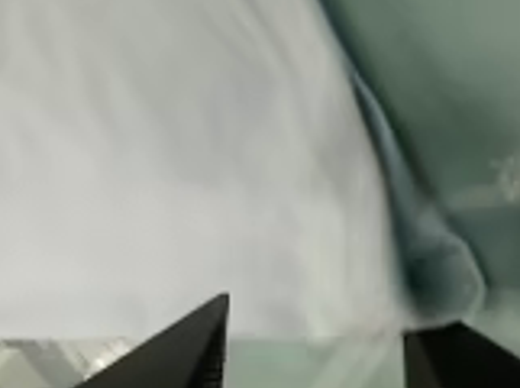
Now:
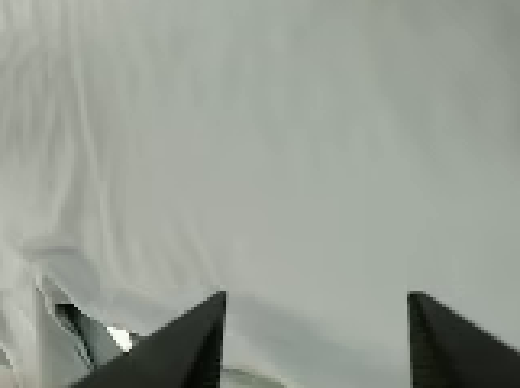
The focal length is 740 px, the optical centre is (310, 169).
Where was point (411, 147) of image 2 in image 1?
[67, 188]
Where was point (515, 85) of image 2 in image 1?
[105, 115]
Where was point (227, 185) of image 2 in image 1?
out of view
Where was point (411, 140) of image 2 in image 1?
[64, 182]
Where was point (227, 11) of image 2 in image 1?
out of view
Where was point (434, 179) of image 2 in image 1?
[100, 214]
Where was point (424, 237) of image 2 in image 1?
[125, 266]
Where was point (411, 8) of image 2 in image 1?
out of view
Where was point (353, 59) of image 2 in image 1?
out of view
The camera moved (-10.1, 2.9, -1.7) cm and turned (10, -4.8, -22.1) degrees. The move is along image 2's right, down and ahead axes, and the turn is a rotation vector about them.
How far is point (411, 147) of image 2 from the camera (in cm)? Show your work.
In image 1: (67, 188)
Lens distortion: small
Without the rotation = (67, 188) rotated by (-10, 4.8, 22.1) degrees = (117, 233)
Shift in x = 117 - 411 = -294 px
Pixels from centre = 117 - 310 = -193 px
Depth = (focal length * move right - pixels from centre * move ahead) / shift = (740 * (-10.1) - (-193) * (-1.7)) / (-294) = (-7474 - 328.1) / (-294) = -7802.1 / (-294) = 26.5 cm
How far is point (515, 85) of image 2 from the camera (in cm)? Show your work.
In image 1: (105, 115)
Lens distortion: small
Without the rotation = (105, 115) rotated by (-10, 4.8, 22.1) degrees = (180, 181)
Shift in x = 180 - 515 = -335 px
Pixels from centre = 180 - 310 = -130 px
Depth = (focal length * move right - pixels from centre * move ahead) / shift = (740 * (-10.1) - (-130) * (-1.7)) / (-335) = (-7474 - 221) / (-335) = -7695 / (-335) = 23.0 cm
